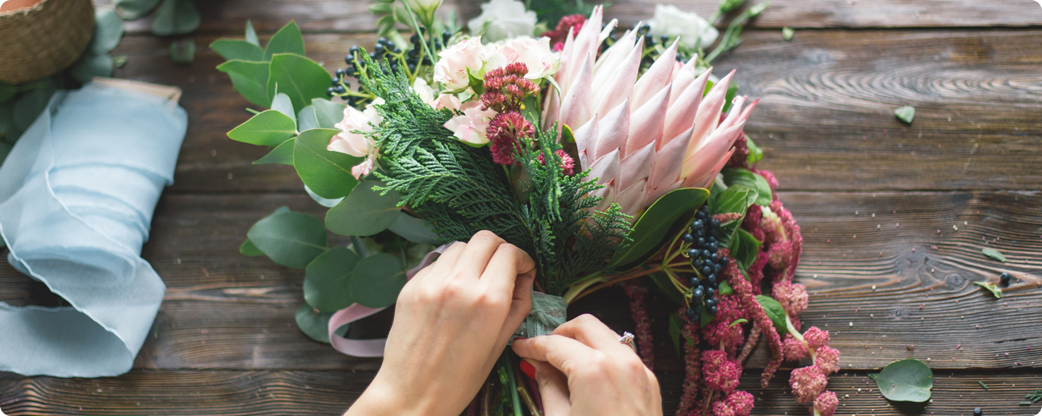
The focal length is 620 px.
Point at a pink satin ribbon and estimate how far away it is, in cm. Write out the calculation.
Location: (366, 312)
Edge pixels: (338, 350), (450, 243)
Size in the image = √((450 − 338)² + (350 − 243)²) = 155 px
Physical size ≈ 12.5 cm
Depth = focal length × physical size ÷ size in the image = 620 × 12.5 ÷ 155 = 50.0 cm
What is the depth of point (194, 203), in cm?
57.4
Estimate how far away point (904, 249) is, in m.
0.54
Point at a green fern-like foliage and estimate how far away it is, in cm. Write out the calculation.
Location: (488, 187)
Edge pixels: (360, 80), (606, 258)
Size in the image = √((606 − 360)² + (258 − 80)²) = 304 px
Physical size ≈ 19.0 cm
Depth = focal length × physical size ÷ size in the image = 620 × 19.0 ÷ 304 = 38.8 cm
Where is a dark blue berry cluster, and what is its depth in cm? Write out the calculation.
Location: (703, 263)
Edge pixels: (697, 321), (704, 206)
Size in the image = √((704 − 697)² + (321 − 206)²) = 115 px
Physical size ≈ 8.0 cm
Depth = focal length × physical size ÷ size in the image = 620 × 8.0 ÷ 115 = 43.1 cm
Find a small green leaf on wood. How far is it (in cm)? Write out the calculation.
Location: (906, 381)
Edge pixels: (875, 381), (933, 381)
Size in the image = 933 − 875 = 58 px
Physical size ≈ 4.6 cm
Depth = focal length × physical size ÷ size in the image = 620 × 4.6 ÷ 58 = 49.2 cm
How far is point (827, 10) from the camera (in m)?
0.60
